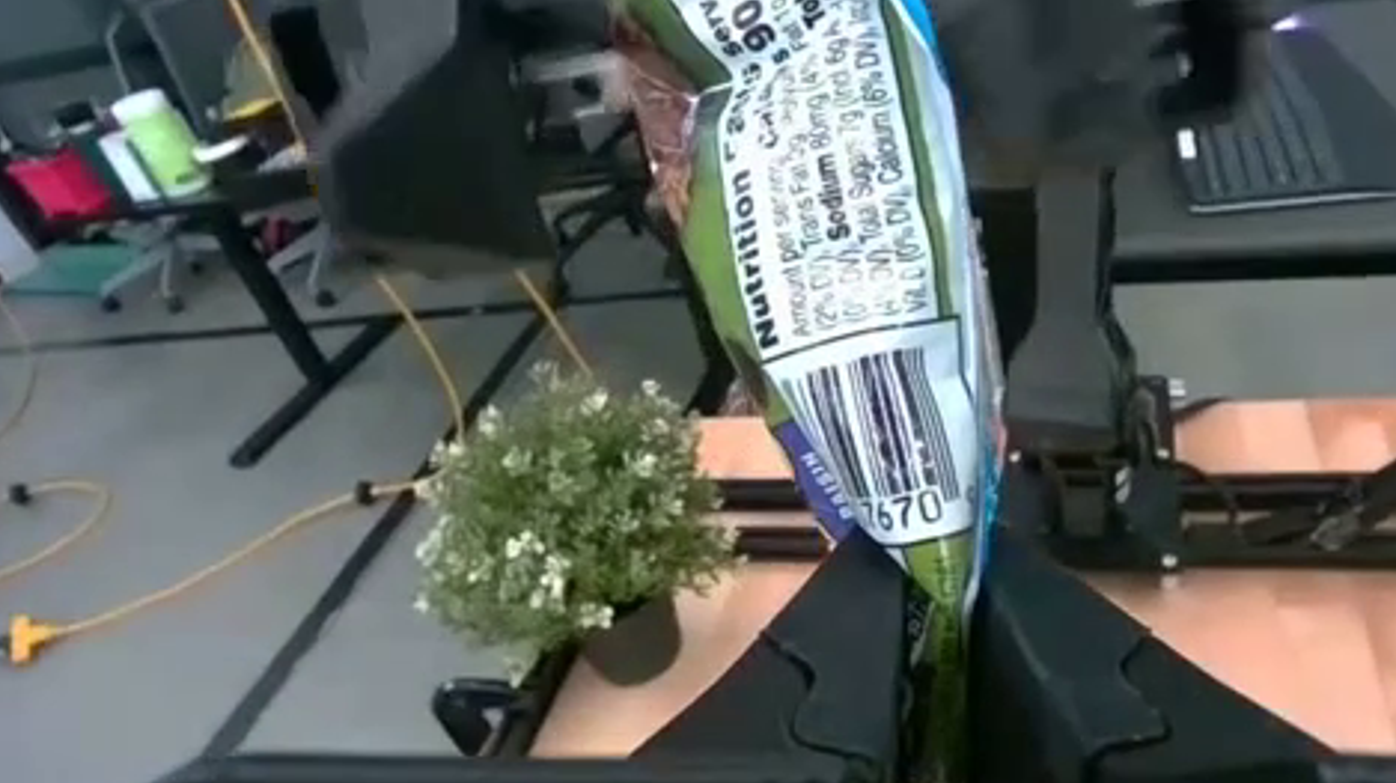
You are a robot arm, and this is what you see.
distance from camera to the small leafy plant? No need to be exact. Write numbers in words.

Fifty-five centimetres

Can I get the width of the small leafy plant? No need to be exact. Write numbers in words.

Nineteen centimetres

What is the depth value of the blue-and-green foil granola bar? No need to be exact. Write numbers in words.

Ten centimetres

